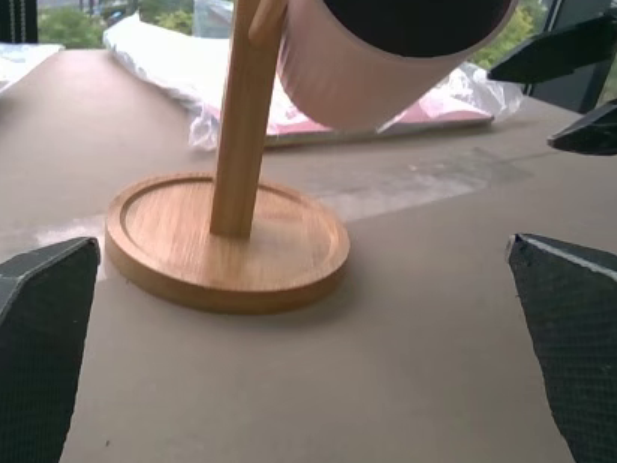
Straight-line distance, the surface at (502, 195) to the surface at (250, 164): 24.8 cm.
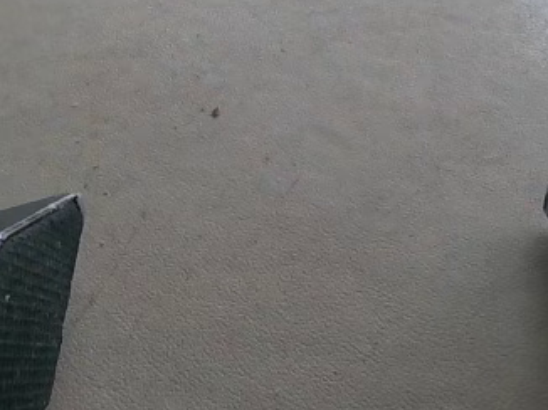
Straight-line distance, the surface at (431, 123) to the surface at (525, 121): 1.7 cm.
